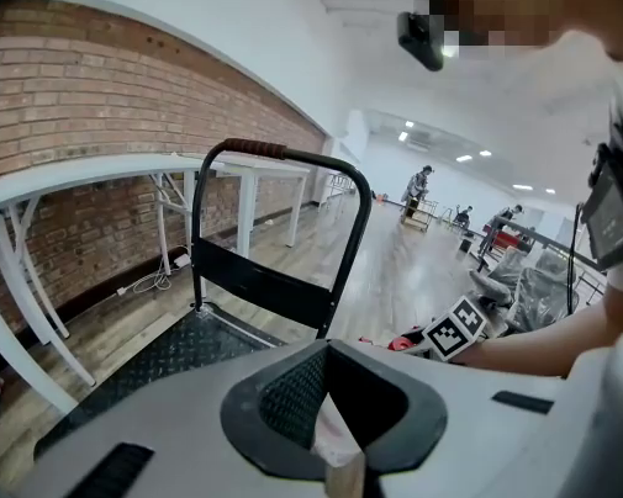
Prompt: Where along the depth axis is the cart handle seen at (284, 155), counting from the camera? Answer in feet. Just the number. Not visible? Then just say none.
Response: 1.4

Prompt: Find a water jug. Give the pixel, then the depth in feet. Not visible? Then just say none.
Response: none

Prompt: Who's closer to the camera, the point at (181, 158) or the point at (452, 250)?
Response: point at (181, 158)

